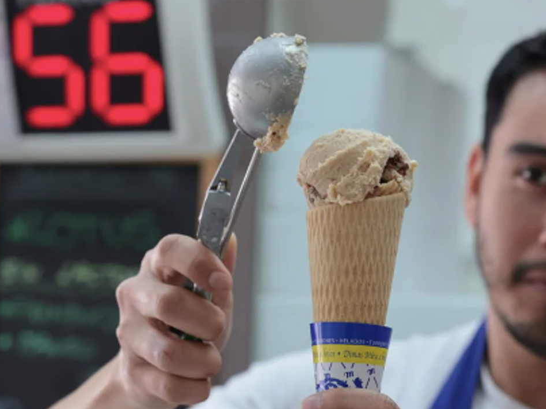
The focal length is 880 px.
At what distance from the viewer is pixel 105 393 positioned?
3.61ft

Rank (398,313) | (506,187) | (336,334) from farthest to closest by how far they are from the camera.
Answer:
(398,313) → (506,187) → (336,334)

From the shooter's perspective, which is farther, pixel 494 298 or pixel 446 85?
pixel 446 85

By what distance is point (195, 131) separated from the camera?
6.87 feet

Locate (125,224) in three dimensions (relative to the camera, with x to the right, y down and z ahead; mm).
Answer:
(-381, 51, 2273)

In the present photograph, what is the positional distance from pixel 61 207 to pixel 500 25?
48.8 inches

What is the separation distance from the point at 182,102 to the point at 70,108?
0.31 metres

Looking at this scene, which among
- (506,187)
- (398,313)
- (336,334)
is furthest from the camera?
(398,313)

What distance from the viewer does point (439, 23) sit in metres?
2.28

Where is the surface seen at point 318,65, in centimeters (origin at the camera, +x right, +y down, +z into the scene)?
(11, -35, 219)

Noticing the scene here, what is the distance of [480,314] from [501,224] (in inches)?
32.1

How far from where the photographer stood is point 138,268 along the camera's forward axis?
2.24 metres

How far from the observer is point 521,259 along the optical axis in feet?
4.33

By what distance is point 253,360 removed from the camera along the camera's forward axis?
215 centimetres

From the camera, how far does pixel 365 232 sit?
0.80m

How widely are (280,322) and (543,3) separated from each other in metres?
1.04

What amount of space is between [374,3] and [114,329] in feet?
3.53

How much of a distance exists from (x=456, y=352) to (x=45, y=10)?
1307 mm

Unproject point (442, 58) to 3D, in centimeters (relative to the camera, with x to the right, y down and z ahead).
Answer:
(44, -38, 228)

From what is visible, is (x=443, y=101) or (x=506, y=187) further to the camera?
(x=443, y=101)

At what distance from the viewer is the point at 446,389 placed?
1455mm

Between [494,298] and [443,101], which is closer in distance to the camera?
[494,298]

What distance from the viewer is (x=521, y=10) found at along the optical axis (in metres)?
2.25
